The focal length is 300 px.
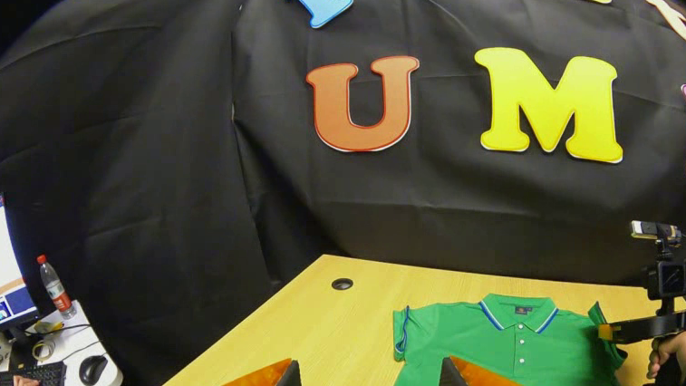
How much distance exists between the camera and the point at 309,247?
2.860 feet

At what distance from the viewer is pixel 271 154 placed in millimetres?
805

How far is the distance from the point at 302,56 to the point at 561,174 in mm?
745

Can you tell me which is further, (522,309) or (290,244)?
(290,244)

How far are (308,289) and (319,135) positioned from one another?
443 millimetres

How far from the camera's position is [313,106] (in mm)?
763

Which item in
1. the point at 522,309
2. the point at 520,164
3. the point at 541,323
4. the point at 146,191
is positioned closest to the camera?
the point at 541,323

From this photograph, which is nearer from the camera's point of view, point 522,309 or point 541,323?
point 541,323

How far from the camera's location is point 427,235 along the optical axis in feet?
2.244

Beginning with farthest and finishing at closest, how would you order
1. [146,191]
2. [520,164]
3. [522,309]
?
1. [146,191]
2. [520,164]
3. [522,309]

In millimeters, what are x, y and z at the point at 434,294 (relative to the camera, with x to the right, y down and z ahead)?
(194, 242, 556)

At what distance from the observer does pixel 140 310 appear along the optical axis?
0.602 m

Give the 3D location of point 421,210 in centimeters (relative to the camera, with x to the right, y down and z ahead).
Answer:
(18.7, 4.5, 67.2)

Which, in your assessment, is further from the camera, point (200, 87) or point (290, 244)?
point (290, 244)

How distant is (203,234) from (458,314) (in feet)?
2.288

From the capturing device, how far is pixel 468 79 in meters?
0.572

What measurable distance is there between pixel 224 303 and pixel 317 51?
2.916ft

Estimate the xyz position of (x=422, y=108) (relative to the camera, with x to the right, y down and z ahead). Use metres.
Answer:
(0.175, -0.230, 0.632)

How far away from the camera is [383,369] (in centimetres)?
35.4

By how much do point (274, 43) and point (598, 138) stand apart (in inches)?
35.00

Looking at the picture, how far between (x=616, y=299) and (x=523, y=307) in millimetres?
264

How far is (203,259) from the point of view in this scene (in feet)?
2.479

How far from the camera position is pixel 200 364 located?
37.1 cm
